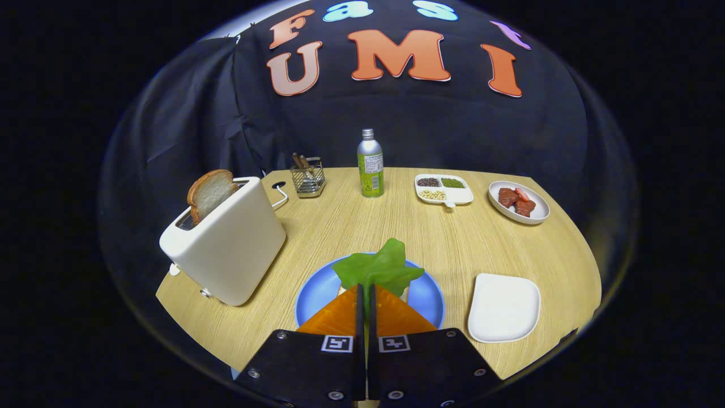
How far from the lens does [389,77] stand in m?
0.501

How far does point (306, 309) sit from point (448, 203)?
0.394 meters

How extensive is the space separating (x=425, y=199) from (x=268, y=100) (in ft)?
2.923

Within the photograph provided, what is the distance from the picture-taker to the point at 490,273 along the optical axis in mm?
258

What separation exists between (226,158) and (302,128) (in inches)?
17.28

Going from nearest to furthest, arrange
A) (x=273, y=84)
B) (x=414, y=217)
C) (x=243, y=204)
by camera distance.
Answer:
(x=243, y=204) → (x=414, y=217) → (x=273, y=84)

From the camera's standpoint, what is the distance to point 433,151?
670mm

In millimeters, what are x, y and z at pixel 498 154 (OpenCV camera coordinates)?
(545, -269, 593)

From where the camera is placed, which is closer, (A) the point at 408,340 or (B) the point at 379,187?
(A) the point at 408,340

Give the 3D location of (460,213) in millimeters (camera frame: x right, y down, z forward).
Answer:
(228, 6, 413)

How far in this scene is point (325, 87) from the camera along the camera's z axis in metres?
0.576

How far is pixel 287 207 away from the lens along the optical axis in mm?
492

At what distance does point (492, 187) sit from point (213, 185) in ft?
2.186

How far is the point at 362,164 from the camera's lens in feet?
1.456

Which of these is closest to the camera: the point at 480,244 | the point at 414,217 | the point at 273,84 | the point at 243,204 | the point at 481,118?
the point at 243,204

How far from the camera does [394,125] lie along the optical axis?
640 mm

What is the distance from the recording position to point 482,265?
276 millimetres

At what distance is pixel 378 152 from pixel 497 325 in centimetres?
47.0

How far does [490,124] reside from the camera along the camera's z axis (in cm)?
52.2

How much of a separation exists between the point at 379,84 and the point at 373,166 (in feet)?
1.391

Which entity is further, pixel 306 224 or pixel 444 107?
pixel 444 107

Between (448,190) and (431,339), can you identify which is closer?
(431,339)

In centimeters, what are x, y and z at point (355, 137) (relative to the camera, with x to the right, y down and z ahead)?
(-4.9, -35.1, 71.6)
